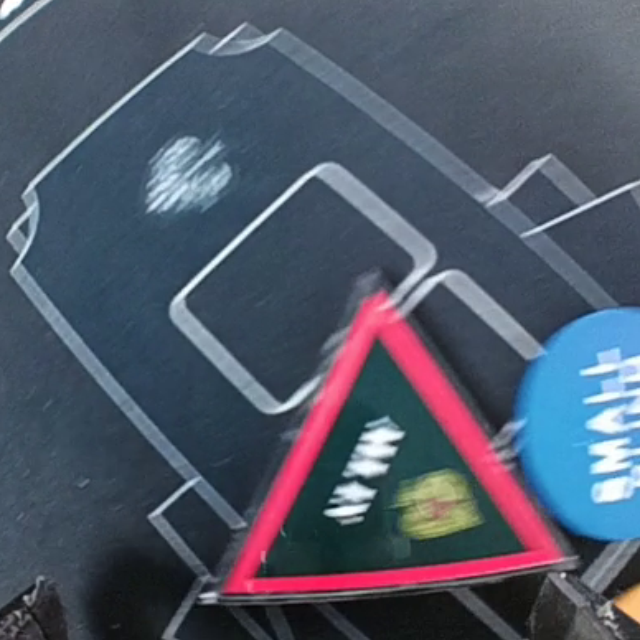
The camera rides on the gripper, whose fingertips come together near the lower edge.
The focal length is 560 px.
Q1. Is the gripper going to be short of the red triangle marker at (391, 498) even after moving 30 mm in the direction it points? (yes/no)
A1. No.

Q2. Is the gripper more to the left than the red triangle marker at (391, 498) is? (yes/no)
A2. Yes.

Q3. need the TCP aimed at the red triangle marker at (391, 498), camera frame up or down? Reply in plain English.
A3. Camera frame says up.

